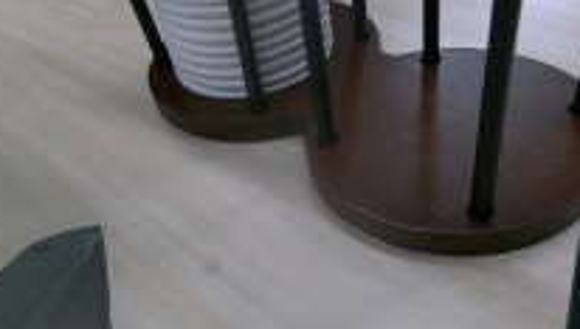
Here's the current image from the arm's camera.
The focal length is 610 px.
- I want to know how far the point at (x=167, y=293) is from the cups at (x=192, y=21). Measure in cm. Roughly is fine.
- 10 cm.
- For the log: distance between the point at (x=344, y=265) and the point at (x=342, y=46)? Measure in cm. Roughly is fine.
- 12 cm.
- Report the depth value at the cups at (x=192, y=21). Measure in cm. Roughly is fine.
- 24 cm.
- Is it the point at (x=480, y=212) or the point at (x=342, y=46) that's closer to the camera?
- The point at (x=480, y=212).
- In terms of depth, which comes first from the camera: the point at (x=480, y=63) or the point at (x=167, y=293)?
- The point at (x=167, y=293).
- Who's closer to the camera, the point at (x=99, y=12) or the point at (x=344, y=265)?
- The point at (x=344, y=265).
- What is the distance between the camera and the point at (x=280, y=35)? Measure in cm. Roughly is fine.
- 24 cm.
